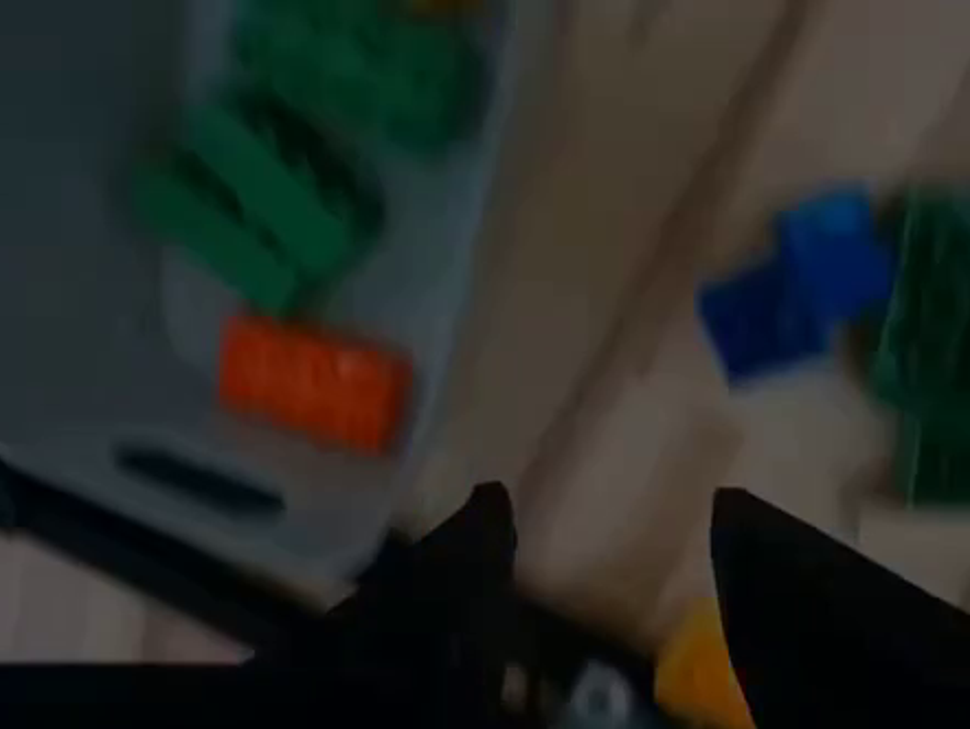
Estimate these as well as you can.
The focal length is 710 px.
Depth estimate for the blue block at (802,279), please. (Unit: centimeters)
19.9 centimeters
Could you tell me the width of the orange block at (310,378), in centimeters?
3.8 centimeters
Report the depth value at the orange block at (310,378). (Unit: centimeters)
24.7 centimeters
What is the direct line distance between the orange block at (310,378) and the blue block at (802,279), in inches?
6.4 inches
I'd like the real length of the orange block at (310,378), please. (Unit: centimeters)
7.0 centimeters
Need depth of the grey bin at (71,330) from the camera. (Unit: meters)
0.235 meters
